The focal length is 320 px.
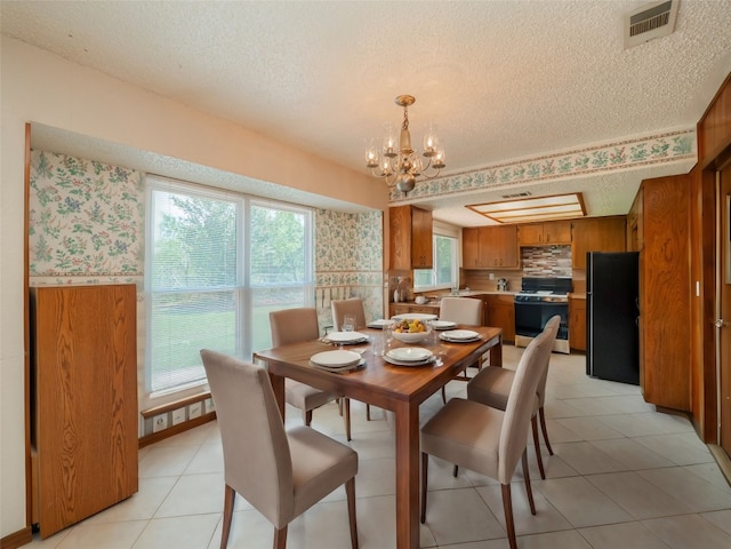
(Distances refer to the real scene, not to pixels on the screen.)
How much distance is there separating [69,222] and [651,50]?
3.46 metres

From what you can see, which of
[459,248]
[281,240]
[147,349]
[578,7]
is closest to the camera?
[578,7]

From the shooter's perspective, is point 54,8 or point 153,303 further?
point 153,303

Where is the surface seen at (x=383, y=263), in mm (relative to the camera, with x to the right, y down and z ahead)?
(225, -138, 4027)

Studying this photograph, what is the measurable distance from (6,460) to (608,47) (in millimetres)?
3511

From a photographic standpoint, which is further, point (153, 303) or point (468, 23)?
point (153, 303)

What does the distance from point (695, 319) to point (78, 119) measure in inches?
175

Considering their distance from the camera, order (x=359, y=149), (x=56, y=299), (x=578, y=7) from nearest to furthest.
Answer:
1. (x=578, y=7)
2. (x=56, y=299)
3. (x=359, y=149)

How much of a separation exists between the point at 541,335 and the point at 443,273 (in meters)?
4.48

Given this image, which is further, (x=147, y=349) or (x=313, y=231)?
(x=313, y=231)

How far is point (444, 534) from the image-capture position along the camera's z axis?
1552 mm

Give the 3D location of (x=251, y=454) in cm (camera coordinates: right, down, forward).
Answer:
(-45, 71, 125)

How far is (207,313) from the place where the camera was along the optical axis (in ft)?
9.29

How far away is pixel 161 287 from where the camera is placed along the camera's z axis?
2514 millimetres

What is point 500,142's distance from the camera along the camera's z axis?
279 cm

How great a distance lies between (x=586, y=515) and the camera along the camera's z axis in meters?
1.67

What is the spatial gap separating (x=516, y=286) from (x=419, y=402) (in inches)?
202

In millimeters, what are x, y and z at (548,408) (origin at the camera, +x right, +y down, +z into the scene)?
(1705, 1248, 2941)

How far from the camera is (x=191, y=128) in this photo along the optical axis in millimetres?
2189

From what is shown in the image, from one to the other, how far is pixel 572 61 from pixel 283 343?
2543 mm

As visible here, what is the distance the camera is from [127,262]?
2281 mm

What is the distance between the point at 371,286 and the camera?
13.6 feet

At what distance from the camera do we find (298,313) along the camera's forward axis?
2.65 meters
